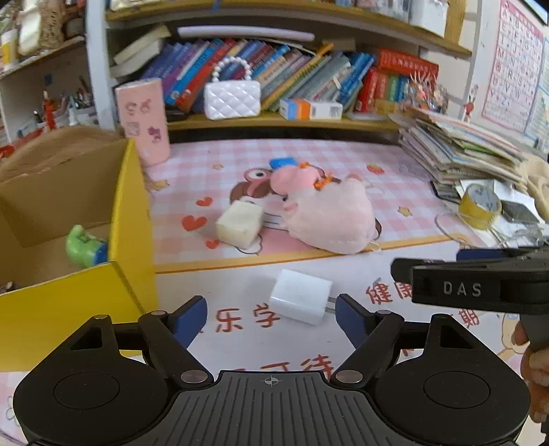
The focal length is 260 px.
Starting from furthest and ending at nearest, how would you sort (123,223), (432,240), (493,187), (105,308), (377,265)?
(493,187) > (432,240) > (377,265) > (123,223) > (105,308)

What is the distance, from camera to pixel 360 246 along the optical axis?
0.924ft

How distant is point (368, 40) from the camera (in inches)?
23.78

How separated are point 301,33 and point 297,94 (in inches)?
6.26

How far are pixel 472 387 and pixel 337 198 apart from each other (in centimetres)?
23.6

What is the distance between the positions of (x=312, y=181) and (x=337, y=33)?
518 millimetres

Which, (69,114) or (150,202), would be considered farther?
(69,114)

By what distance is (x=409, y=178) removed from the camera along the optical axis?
1.581 ft

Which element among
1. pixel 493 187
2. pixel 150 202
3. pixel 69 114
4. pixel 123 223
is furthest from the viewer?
pixel 69 114

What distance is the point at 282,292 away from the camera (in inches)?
9.04

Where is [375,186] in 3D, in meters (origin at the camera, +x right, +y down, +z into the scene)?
(0.177, -0.064, 0.437)

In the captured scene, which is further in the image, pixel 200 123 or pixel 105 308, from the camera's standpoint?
pixel 200 123

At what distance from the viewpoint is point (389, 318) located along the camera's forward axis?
0.292 ft

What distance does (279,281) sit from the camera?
0.781 feet

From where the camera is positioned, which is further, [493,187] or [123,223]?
[493,187]

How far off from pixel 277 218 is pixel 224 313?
0.157 m

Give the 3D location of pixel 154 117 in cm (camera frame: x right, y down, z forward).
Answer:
(-21.2, -18.9, 40.9)

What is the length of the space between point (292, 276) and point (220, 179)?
0.244 meters

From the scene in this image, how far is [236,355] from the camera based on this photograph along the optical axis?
0.205 m

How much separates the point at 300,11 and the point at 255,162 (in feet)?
1.281

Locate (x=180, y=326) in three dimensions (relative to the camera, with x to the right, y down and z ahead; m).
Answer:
(-0.038, 0.042, 0.097)

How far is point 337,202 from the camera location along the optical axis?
0.267 m

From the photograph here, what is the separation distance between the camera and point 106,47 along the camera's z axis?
0.383m
